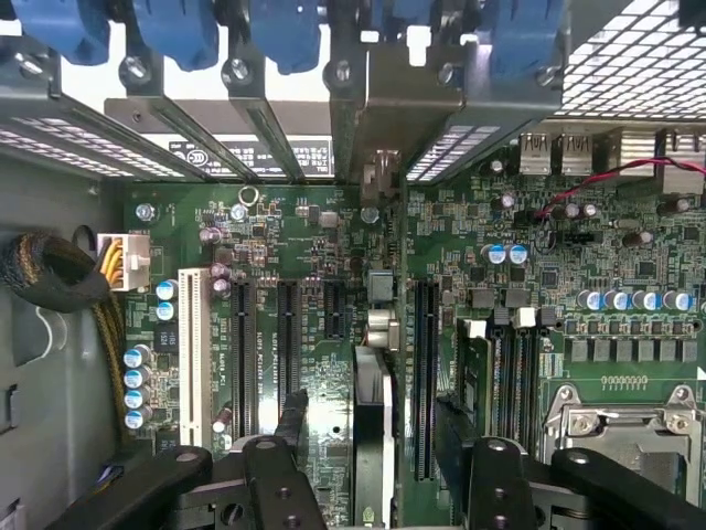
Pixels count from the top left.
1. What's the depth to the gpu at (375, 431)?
It's roughly 130 mm from the lens.
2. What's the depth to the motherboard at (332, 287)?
It's roughly 193 mm from the lens.
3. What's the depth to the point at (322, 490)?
It's roughly 200 mm from the lens.
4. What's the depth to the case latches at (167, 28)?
It's roughly 73 mm from the lens.
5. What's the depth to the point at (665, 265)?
It's roughly 199 mm from the lens.
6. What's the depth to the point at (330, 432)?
It's roughly 198 mm from the lens.
